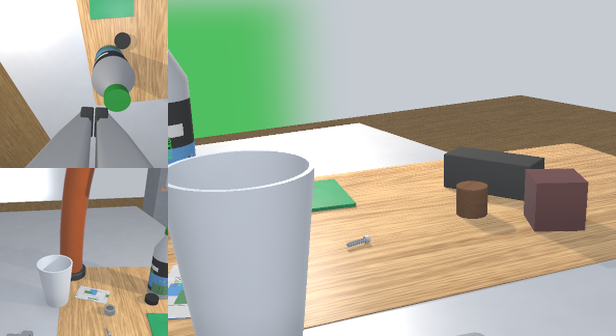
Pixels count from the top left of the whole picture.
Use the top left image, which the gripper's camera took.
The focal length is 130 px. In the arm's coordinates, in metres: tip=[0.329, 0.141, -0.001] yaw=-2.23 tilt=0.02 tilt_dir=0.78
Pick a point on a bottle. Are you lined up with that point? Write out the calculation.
Bottle: pixel (113, 76)
Spot straight below the gripper: (97, 76)
Error right in the picture: about 0.019 m
Error up in the picture: about 0.008 m
Picture right, in the arm's axes = (cos(yaw), sin(yaw)) = (cos(-2.23), sin(-2.23)) = (-0.612, -0.790)
Picture up, in the arm's axes = (-sin(yaw), cos(yaw)) = (0.790, -0.612)
Move = error right * picture right + error up * picture up = 0.019 * (-0.612, -0.790) + 0.008 * (0.790, -0.612) = (-0.005, -0.020) m
Target = tip + move = (0.329, 0.141) + (-0.005, -0.020) = (0.324, 0.121) m
Length of the move = sqrt((-0.005)^2 + (-0.020)^2) = 0.021 m
Lined up (within 0.02 m)? 0.021 >= 0.02, so no
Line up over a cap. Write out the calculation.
Cap: pixel (122, 40)
Spot straight below the gripper: (97, 76)
Error right in the picture: about 0.049 m
Error up in the picture: about 0.035 m
Picture right, in the arm's axes = (cos(yaw), sin(yaw)) = (cos(-2.23), sin(-2.23)) = (-0.612, -0.790)
Picture up, in the arm's axes = (-sin(yaw), cos(yaw)) = (0.790, -0.612)
Move = error right * picture right + error up * picture up = 0.049 * (-0.612, -0.790) + 0.035 * (0.790, -0.612) = (-0.002, -0.060) m
Target = tip + move = (0.329, 0.141) + (-0.002, -0.060) = (0.327, 0.081) m
Length of the move = sqrt((-0.002)^2 + (-0.060)^2) = 0.060 m
Lined up already (within 0.02 m)? 0.060 >= 0.02, so no
